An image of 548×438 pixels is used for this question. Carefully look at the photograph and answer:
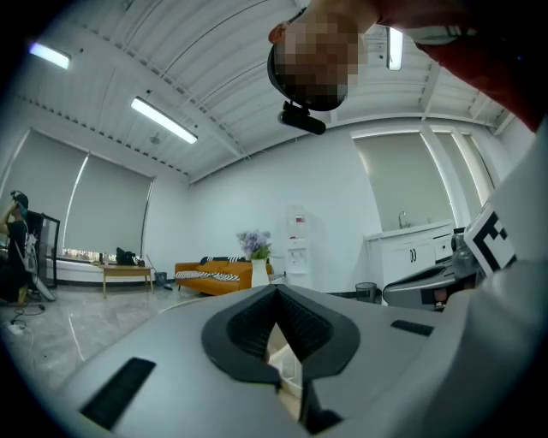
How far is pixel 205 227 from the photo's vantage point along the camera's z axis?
2727mm

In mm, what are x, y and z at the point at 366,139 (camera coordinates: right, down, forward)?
(1673, -1473, 1855)

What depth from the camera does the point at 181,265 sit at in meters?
2.03

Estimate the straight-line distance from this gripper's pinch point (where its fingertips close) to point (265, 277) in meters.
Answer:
0.53

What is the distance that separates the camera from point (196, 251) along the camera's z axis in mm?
2720

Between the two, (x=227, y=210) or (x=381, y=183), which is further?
(x=227, y=210)

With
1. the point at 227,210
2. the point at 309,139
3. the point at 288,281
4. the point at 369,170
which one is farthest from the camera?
the point at 227,210

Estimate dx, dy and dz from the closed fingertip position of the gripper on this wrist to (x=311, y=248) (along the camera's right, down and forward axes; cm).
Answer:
(51.2, 36.4, 166.7)

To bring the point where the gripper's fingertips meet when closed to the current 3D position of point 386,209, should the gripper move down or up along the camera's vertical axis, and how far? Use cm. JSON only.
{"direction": "up", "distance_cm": 20.4}

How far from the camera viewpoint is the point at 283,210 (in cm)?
205.9

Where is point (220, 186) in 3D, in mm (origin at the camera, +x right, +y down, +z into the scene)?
(-1236, -741, 2789)

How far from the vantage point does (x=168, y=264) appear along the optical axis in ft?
7.97

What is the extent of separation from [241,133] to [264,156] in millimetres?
628

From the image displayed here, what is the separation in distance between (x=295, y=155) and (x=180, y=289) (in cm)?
335.0

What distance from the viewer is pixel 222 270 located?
188.0cm

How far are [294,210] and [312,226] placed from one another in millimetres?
377

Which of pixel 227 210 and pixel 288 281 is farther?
pixel 227 210

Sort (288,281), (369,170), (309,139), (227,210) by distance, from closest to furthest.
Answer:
(288,281) < (369,170) < (309,139) < (227,210)

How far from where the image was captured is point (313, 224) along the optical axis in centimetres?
182.9

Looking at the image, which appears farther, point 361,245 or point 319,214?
point 319,214

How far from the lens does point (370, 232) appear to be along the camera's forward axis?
59.04 inches

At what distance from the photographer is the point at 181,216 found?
294.0cm

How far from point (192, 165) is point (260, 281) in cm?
345.0

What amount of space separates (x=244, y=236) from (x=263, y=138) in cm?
243.6

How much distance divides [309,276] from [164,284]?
111.07 inches

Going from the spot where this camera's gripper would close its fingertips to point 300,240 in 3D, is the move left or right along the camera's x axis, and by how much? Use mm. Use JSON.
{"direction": "right", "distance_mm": 315}

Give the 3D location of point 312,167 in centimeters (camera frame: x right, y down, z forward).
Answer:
(61.8, -86.0, 200.7)
